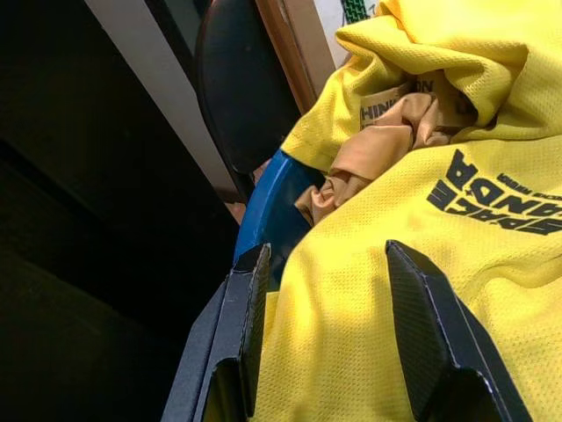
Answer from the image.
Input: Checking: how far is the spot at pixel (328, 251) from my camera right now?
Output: About 17.4 centimeters.
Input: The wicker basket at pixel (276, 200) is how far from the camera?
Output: Not in frame.
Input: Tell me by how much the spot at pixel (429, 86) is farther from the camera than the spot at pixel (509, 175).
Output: About 3.3 centimeters.
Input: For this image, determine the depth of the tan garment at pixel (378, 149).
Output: About 20.5 centimeters.
